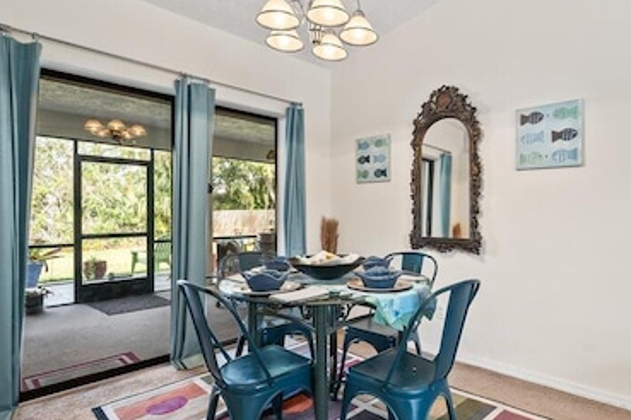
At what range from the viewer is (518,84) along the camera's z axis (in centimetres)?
274

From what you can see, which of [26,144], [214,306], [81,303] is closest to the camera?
[26,144]

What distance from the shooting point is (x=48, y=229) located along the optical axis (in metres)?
5.17

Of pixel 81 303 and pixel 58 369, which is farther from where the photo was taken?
pixel 81 303

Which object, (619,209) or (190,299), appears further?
(619,209)

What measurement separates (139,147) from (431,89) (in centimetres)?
377

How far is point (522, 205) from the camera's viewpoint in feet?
9.00

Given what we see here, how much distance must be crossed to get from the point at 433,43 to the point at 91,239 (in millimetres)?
4468

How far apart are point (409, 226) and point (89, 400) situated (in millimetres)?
2583

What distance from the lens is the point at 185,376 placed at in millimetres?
3123

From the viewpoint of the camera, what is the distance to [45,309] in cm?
517

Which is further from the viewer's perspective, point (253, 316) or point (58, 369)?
point (58, 369)

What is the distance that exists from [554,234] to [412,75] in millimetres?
1796

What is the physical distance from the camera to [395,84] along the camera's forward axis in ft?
11.9

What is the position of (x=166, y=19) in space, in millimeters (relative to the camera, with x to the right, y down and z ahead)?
(-1063, -1433, 3301)

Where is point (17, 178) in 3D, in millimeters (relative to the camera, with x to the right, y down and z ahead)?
(-1667, -182, 2674)

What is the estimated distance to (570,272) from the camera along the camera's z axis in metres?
2.48

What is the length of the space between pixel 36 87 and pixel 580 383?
386cm

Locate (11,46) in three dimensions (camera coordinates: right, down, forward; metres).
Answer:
(-1.68, -0.93, 2.64)

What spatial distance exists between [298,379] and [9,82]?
232 centimetres

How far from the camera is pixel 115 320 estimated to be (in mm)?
4697

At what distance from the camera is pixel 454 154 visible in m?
3.16

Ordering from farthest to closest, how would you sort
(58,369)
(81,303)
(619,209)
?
1. (81,303)
2. (58,369)
3. (619,209)
